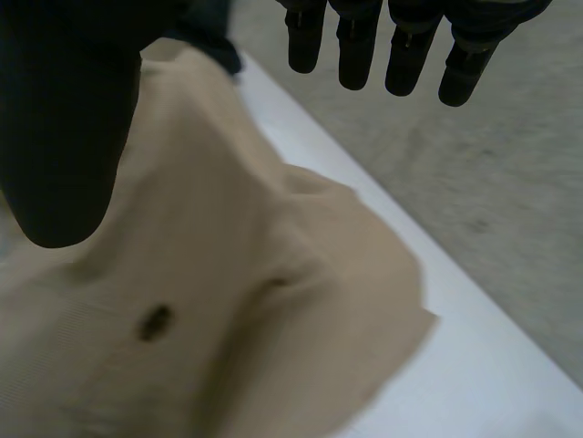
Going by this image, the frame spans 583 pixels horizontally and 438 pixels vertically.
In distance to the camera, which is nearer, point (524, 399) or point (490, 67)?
point (524, 399)

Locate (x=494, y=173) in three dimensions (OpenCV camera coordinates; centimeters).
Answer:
(33.6, -6.9, 58.1)

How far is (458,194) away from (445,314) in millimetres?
267

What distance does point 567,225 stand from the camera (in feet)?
1.73

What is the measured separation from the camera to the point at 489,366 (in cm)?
39.1

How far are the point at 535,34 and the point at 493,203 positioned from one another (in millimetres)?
262

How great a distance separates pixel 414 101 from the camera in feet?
2.14

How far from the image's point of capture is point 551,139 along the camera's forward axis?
0.53 meters

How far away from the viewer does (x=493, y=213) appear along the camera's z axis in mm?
585

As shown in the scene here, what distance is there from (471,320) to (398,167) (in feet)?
1.03

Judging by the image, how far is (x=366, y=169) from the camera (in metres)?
0.71

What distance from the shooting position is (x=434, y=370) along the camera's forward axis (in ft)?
1.05

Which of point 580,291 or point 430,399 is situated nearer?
point 430,399

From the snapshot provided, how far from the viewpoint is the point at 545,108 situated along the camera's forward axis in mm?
537

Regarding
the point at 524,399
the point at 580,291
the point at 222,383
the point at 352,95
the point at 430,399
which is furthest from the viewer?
the point at 352,95

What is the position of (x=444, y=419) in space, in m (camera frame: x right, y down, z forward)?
(0.121, 0.157, 0.275)

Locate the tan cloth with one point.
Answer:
(229, 302)

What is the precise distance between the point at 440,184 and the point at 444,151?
57 mm
